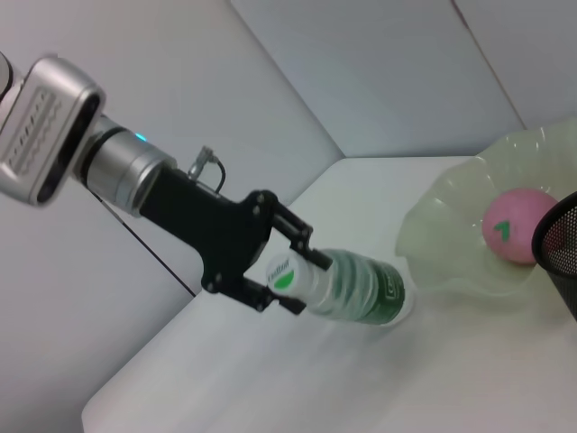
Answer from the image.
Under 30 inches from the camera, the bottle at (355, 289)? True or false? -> True
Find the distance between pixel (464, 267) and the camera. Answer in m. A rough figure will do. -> 0.51 meters
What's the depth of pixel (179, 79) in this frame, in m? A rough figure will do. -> 0.87 meters
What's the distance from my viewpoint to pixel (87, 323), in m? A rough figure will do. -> 0.85 meters
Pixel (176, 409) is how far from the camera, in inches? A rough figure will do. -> 26 inches
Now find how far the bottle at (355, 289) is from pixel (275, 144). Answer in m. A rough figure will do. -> 0.53 meters
